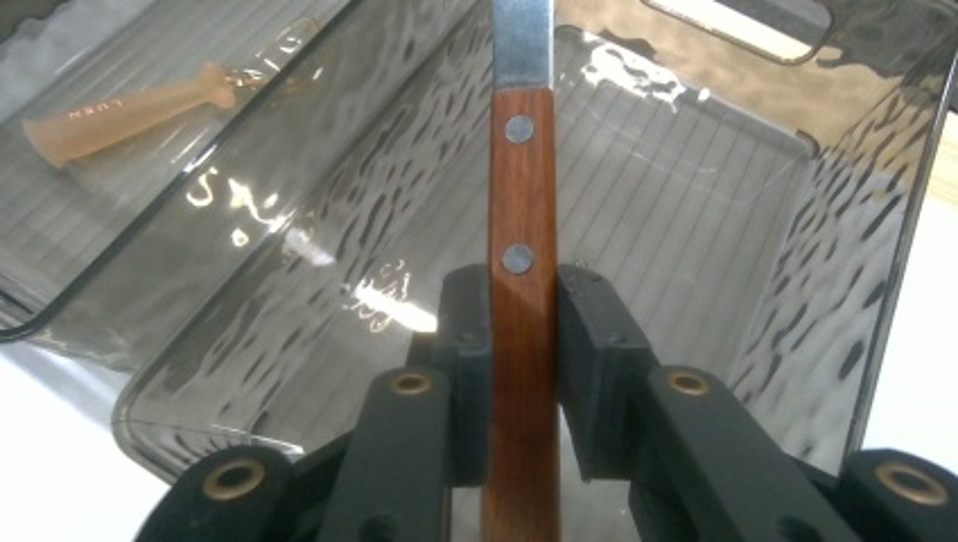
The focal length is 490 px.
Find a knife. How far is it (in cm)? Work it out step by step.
Location: (520, 204)
Endpoints: (489, 271), (554, 271)
Size in pixels = 554 − 489 = 65 px
Physical size ≈ 1.1 cm
Distance from the camera = focal length × physical size ÷ size in pixels = 490 × 1.1 ÷ 65 = 8.3 cm
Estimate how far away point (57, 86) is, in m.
0.231
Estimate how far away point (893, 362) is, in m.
0.205
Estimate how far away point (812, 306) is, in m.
0.168
